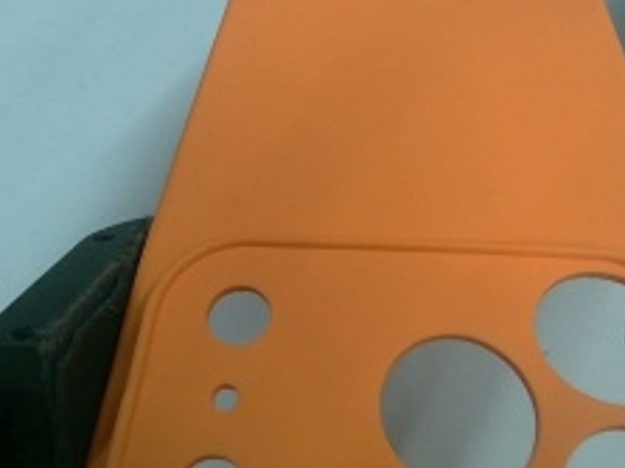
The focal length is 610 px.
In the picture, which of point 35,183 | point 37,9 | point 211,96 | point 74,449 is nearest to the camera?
point 74,449

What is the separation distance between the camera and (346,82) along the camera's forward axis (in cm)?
9.2

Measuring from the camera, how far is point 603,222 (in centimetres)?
7.6

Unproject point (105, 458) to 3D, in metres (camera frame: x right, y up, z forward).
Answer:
(-0.022, -0.024, 0.067)

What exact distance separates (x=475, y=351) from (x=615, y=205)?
100 millimetres

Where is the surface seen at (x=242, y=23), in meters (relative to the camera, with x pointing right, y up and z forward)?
(-0.012, 0.035, 0.102)

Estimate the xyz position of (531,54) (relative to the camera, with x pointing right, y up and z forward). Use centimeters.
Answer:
(3.5, 2.9, 9.5)

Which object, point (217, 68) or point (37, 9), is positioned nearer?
point (217, 68)

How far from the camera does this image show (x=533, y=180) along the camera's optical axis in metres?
0.080

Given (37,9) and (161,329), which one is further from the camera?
(37,9)

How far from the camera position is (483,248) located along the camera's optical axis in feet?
0.243

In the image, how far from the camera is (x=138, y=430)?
66 mm

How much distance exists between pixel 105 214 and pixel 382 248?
0.435 ft

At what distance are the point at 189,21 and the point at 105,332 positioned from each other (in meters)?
0.174

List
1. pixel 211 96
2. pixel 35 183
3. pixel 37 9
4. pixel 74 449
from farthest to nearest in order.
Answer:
pixel 37 9 → pixel 35 183 → pixel 211 96 → pixel 74 449

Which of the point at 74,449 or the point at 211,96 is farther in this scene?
the point at 211,96

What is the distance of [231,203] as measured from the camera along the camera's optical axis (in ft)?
0.261

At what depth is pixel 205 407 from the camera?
6.5 centimetres

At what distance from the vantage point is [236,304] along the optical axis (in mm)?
175

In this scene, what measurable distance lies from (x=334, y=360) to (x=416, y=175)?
28 millimetres

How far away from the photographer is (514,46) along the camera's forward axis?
9.6cm

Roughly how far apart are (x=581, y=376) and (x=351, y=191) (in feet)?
0.398
